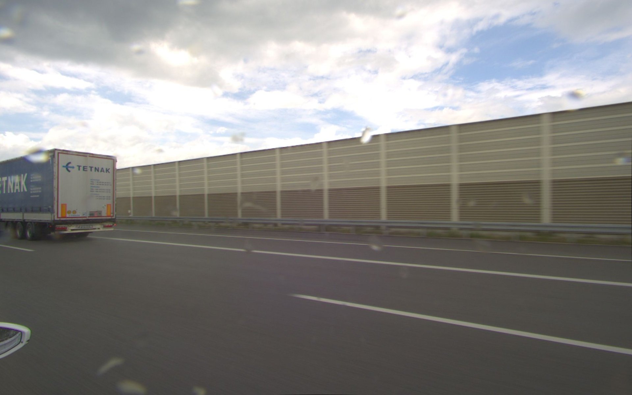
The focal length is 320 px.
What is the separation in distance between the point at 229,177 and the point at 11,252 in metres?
16.4

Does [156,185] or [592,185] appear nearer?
[592,185]

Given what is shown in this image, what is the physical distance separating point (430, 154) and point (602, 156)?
7.34 m

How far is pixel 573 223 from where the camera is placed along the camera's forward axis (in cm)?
1459

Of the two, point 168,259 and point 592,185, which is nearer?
point 168,259

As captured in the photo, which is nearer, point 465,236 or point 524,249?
point 524,249

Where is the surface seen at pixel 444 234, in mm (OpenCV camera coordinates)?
(6421, 1477, 16193)

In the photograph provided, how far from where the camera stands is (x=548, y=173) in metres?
15.1

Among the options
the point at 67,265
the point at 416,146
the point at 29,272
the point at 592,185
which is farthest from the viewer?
the point at 416,146

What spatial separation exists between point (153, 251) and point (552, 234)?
17.0 m

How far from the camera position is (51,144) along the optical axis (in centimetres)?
1326

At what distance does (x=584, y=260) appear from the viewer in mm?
9070

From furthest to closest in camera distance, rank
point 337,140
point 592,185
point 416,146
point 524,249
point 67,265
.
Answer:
point 337,140 → point 416,146 → point 592,185 → point 524,249 → point 67,265

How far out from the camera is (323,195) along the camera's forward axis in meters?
21.6

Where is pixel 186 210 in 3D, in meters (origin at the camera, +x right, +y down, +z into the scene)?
(-11.87, 0.61, 29.47)

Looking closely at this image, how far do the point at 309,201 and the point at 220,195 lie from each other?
8.83 meters

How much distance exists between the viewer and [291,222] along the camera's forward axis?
68.5 ft

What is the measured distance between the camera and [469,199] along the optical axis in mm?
16826

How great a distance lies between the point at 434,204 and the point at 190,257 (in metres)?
13.1

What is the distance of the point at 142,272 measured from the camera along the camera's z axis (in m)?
7.38

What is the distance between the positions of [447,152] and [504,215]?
4.15 m

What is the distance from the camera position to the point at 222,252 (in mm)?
10844

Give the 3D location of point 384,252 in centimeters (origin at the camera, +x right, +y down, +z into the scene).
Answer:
(222, 155, 1055)
